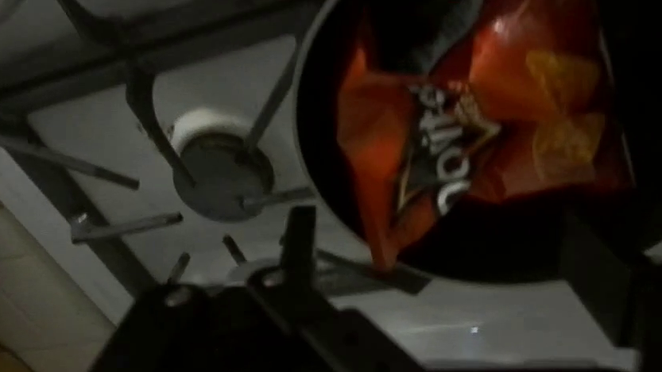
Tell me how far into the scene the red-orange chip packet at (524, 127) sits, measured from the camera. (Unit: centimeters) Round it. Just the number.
23

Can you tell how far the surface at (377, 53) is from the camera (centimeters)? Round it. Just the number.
24

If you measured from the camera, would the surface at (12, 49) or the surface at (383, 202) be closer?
surface at (383, 202)

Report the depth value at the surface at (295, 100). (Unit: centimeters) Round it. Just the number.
24

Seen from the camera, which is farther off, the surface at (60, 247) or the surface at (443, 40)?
surface at (60, 247)

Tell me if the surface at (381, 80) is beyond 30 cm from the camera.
No

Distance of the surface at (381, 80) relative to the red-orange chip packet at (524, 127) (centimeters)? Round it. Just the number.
6

